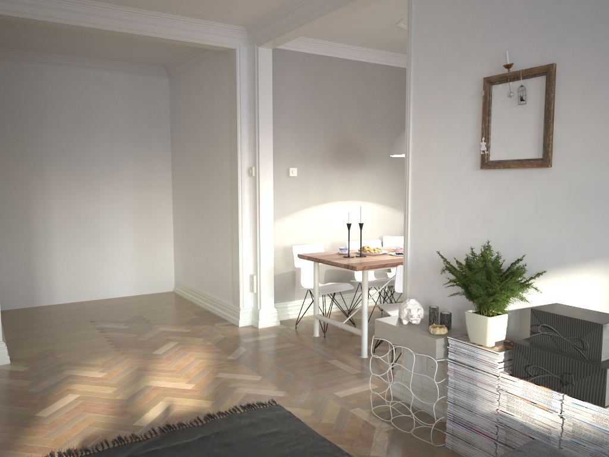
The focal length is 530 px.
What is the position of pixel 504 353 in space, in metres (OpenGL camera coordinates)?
(0.94, -0.55, -2.47)

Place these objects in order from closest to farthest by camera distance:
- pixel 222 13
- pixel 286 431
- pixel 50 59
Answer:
pixel 286 431
pixel 222 13
pixel 50 59

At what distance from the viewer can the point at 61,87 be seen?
19.4 feet

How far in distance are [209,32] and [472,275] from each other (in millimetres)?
3372

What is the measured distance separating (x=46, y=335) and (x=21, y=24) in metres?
2.80

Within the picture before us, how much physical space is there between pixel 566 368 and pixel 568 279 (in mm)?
437

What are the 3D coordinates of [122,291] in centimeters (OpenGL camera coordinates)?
(-222, -67, -645)

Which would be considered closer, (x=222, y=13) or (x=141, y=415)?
(x=141, y=415)

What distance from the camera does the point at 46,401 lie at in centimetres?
334

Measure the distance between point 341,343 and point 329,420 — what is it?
58.8 inches

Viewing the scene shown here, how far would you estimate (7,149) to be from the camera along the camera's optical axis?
5669 mm

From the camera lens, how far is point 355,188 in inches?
226

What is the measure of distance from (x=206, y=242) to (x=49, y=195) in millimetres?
1864

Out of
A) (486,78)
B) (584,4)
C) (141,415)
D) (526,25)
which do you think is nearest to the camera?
(584,4)

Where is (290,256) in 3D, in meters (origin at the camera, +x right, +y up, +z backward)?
(-0.14, -0.20, -5.37)

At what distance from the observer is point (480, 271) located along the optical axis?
2.45 metres

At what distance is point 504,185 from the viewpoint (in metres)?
2.67

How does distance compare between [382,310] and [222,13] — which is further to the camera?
[382,310]

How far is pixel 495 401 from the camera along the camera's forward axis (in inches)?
97.3

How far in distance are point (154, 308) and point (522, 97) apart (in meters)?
4.52

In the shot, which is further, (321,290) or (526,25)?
(321,290)

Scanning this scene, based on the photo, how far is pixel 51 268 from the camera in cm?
600

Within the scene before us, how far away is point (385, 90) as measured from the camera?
584 cm
